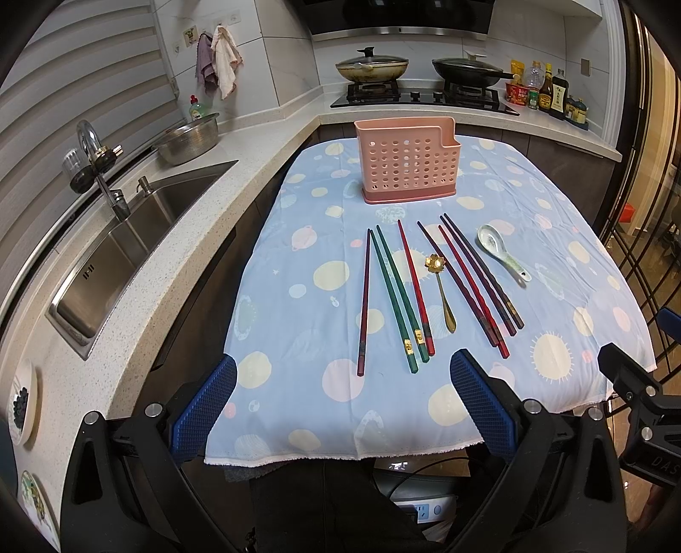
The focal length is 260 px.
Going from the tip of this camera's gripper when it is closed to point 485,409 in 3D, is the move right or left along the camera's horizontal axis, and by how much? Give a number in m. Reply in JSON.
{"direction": "right", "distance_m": 0.052}

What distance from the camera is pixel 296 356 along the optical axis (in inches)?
11.45

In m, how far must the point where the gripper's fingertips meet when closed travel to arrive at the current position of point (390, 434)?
0.162

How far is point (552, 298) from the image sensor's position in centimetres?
28.2

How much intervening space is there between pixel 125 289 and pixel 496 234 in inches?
23.85

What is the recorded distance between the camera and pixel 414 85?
108.2cm

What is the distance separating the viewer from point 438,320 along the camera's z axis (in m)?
0.296

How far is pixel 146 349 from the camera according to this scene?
0.864ft

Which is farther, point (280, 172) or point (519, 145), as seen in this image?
point (519, 145)

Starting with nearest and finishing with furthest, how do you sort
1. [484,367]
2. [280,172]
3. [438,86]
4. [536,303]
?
[484,367] → [536,303] → [280,172] → [438,86]

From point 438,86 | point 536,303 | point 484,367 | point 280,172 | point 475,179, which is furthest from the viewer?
point 438,86

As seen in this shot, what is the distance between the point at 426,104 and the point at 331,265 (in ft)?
2.691

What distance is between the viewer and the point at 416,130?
1.191 feet

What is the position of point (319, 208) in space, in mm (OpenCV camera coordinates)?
(-40, -126, 478)

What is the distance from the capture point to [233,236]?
45.4cm

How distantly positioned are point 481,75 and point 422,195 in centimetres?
80.0

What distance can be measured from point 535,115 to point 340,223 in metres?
1.094

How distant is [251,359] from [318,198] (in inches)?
13.22

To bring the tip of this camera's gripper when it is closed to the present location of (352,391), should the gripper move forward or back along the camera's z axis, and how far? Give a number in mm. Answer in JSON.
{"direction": "forward", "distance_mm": 125}

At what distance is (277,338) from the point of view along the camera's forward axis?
0.310 m

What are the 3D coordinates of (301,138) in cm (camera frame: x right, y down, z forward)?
(-12.1, -41.4, 70.7)

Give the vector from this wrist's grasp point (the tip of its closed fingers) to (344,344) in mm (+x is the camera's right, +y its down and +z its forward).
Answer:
(4, 44, 163)

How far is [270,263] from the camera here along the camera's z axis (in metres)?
0.403

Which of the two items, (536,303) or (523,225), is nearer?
(536,303)

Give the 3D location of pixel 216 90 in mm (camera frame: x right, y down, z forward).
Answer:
(-497, -735, 757)

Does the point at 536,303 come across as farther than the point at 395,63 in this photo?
No

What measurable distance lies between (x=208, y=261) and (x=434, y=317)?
35.1 cm
